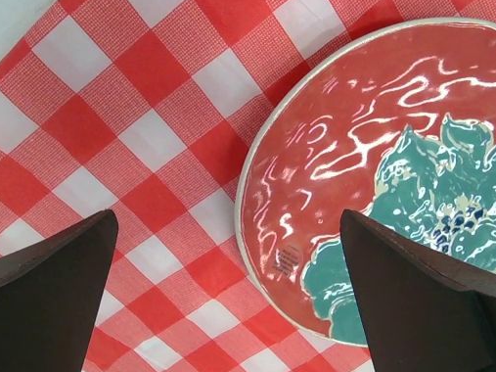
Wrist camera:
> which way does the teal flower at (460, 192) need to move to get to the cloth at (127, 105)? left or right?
left
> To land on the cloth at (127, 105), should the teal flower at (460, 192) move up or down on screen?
up
